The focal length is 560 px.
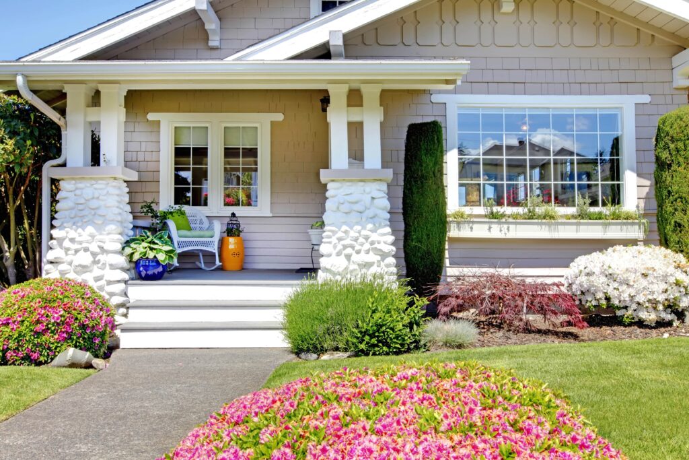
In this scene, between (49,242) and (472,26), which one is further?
(472,26)

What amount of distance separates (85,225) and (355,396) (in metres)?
4.78

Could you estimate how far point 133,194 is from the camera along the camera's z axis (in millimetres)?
7730

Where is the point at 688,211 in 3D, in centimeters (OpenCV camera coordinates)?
(384, -20, 628)

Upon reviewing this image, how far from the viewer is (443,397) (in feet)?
6.89

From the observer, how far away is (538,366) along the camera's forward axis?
4.36 metres

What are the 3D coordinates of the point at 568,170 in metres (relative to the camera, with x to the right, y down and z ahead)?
(2.99, -0.80, 7.49)

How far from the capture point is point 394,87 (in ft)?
20.8

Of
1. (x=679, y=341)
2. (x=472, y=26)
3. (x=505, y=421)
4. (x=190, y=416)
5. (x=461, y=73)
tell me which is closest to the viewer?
(x=505, y=421)

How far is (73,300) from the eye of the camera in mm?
5227

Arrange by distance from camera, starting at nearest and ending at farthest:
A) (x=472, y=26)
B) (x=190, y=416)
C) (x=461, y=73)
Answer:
(x=190, y=416) < (x=461, y=73) < (x=472, y=26)

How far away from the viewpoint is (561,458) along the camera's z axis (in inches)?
66.4

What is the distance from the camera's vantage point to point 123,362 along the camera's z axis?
16.7ft

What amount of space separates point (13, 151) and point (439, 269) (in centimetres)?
490

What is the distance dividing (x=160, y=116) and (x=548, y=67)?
17.3ft

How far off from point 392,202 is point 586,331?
288 centimetres

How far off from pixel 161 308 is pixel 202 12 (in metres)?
3.81

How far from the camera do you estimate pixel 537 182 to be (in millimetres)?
7469

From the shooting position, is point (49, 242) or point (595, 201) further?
point (595, 201)

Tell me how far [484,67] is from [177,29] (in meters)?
4.21

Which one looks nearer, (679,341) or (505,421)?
(505,421)

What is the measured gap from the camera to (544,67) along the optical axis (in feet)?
24.6

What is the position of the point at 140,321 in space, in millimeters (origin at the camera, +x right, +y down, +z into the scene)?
(-2107, 944, 5801)
